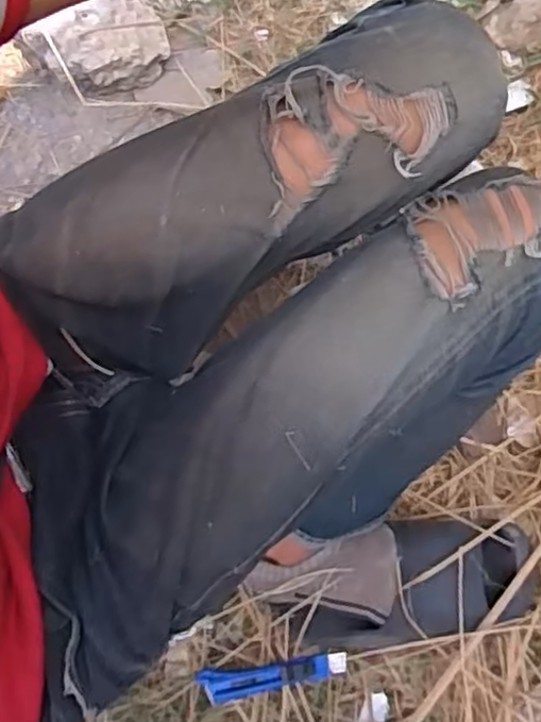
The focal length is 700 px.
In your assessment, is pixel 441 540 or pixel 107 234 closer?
pixel 107 234

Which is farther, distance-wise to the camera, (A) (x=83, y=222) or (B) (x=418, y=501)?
(B) (x=418, y=501)

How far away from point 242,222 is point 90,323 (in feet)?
0.473

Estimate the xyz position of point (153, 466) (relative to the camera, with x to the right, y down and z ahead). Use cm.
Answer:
(-8.0, 7.0, 50.0)

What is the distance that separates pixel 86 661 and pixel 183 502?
12.0 cm

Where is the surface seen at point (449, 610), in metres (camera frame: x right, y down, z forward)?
(0.182, 0.249, 0.747)

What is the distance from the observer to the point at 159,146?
0.467m

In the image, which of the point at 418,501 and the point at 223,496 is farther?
the point at 418,501

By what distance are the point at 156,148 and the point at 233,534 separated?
268 millimetres

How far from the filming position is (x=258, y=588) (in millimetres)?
772

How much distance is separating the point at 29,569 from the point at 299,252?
0.276 m

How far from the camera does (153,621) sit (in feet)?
1.550

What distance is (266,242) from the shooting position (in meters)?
0.480

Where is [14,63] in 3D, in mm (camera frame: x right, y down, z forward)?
(-361, -419, 944)

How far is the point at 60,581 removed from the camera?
0.476m

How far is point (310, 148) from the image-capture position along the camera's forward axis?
435 mm

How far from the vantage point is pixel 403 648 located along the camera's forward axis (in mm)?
778

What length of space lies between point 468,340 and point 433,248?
67mm

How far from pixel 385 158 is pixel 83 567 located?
33.0 centimetres

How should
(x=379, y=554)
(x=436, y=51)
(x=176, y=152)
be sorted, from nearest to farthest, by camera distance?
(x=436, y=51)
(x=176, y=152)
(x=379, y=554)

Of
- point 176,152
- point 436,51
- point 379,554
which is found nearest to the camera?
point 436,51

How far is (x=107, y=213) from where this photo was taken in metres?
0.484

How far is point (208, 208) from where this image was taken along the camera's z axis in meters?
0.459
